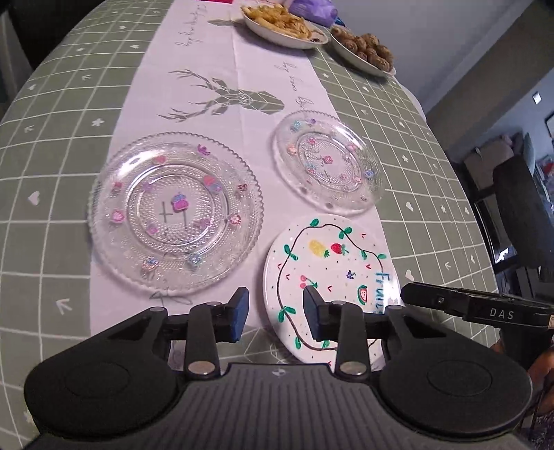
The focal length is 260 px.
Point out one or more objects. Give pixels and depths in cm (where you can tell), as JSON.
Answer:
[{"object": "smaller glass plate", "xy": [327, 160]}, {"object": "white plate", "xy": [329, 277], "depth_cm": 23.3}, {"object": "larger clear glass plate", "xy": [174, 215]}]

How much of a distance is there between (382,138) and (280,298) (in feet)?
1.084

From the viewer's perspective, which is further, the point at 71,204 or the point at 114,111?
the point at 114,111

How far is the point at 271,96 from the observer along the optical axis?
328mm

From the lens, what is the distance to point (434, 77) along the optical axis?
3.570 feet

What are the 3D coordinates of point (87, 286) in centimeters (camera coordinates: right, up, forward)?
(-14.7, -4.2, 15.6)

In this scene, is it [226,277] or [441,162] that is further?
[441,162]

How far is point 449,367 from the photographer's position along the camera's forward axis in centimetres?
5.1

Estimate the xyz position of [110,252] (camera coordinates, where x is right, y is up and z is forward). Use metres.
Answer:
(-0.133, -0.017, 0.174)

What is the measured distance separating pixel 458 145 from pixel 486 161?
0.343 metres

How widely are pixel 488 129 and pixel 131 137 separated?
2743 mm

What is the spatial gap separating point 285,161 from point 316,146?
0.197 ft

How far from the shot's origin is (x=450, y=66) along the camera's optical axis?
100.2 cm

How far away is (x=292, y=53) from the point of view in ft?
1.375

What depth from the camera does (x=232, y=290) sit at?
0.659ft

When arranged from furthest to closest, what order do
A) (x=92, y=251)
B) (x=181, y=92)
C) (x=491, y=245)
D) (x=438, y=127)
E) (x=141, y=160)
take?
(x=438, y=127)
(x=491, y=245)
(x=181, y=92)
(x=141, y=160)
(x=92, y=251)

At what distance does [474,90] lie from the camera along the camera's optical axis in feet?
5.447

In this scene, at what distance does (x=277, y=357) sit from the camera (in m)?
0.189
